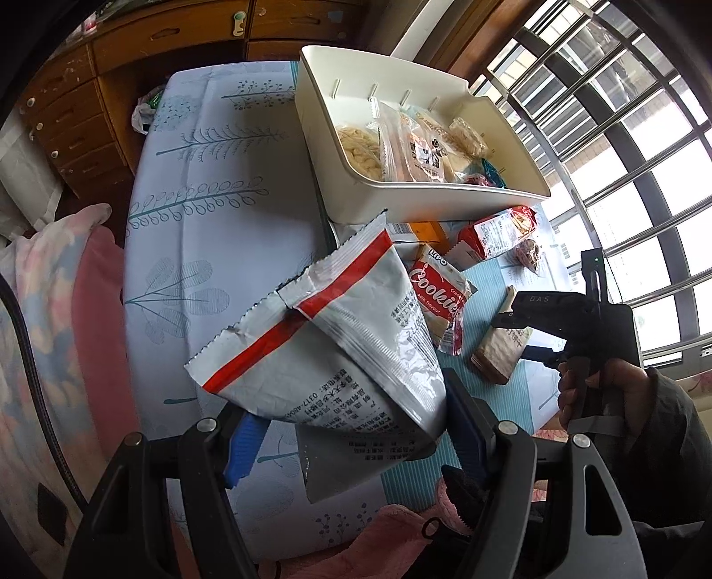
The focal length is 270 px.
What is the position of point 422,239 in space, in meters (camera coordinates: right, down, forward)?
(0.068, -0.062, 0.265)

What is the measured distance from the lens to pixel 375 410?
0.086m

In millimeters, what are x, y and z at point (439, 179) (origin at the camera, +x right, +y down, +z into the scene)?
(96, -137, 274)

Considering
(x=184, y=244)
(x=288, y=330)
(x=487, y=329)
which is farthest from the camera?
(x=487, y=329)

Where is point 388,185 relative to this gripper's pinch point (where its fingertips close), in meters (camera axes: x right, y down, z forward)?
(0.026, -0.122, 0.060)

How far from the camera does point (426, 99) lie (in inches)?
13.94

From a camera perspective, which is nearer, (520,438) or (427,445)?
(520,438)

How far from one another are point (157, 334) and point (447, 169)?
364 millimetres

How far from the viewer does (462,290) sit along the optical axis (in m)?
0.240

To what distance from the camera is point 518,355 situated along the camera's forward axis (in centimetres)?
28.9

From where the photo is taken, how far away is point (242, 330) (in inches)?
3.28

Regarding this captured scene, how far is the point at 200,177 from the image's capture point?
0.765 ft

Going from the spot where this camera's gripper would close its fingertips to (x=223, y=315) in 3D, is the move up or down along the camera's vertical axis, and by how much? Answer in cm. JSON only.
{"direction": "up", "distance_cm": 2.4}

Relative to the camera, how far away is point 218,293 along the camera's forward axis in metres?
0.216

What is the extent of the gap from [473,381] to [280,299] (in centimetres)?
26.0

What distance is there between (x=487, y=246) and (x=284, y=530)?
1.094 ft

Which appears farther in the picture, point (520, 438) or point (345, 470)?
point (345, 470)

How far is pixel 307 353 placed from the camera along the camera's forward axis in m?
0.087

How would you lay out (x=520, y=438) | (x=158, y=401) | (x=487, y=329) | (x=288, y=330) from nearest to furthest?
1. (x=520, y=438)
2. (x=288, y=330)
3. (x=158, y=401)
4. (x=487, y=329)

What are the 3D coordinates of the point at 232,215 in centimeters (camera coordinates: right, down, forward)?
(-11.7, -8.3, 23.6)

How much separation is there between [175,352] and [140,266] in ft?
0.291

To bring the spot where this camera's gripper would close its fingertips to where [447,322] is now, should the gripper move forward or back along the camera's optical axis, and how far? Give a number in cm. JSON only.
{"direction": "forward", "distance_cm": 10.2}

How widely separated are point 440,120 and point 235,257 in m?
0.410

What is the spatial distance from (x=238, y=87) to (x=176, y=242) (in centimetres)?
26.5

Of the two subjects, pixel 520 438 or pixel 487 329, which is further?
pixel 487 329

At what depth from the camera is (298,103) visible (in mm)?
274

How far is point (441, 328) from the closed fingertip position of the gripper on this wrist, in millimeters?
128
